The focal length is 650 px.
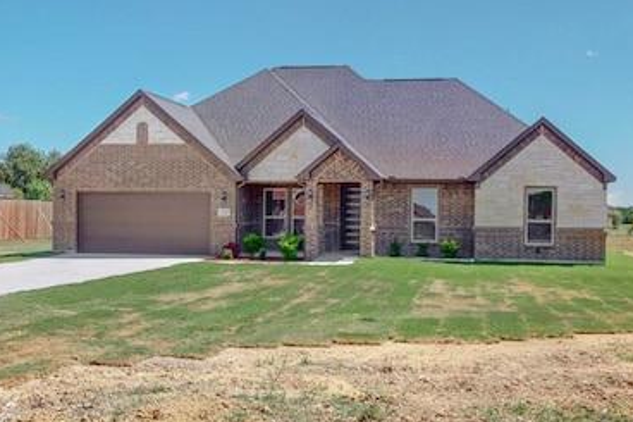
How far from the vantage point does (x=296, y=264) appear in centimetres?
2055

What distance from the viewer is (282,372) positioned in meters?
7.47

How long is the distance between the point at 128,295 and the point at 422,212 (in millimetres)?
12388

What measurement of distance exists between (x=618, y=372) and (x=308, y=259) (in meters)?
15.2

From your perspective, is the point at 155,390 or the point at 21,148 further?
the point at 21,148

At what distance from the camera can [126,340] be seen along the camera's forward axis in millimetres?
9427

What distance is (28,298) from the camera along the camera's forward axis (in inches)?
524

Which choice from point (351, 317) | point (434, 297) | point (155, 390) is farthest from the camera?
point (434, 297)

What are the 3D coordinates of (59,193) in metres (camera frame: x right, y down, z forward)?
(-9.17, -0.60, 25.01)

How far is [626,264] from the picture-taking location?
70.2ft

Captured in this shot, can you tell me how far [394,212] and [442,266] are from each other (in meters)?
4.18

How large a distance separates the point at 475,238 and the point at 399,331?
1332cm

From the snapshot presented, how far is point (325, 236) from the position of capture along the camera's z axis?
23889 millimetres

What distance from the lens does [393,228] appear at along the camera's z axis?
2344cm

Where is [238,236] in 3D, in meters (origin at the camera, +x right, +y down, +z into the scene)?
(-2.70, 0.93, 23.59)

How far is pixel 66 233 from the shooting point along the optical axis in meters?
25.1

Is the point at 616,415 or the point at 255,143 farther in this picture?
the point at 255,143

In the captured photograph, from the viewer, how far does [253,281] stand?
53.3ft

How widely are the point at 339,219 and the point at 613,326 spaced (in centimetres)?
1523

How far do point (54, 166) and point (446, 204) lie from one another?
14.1 m

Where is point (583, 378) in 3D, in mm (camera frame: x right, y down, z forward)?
(3044, 1908, 7002)

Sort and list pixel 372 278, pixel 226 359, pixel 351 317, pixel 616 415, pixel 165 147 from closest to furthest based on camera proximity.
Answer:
pixel 616 415 → pixel 226 359 → pixel 351 317 → pixel 372 278 → pixel 165 147

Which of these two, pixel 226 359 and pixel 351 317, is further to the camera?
pixel 351 317
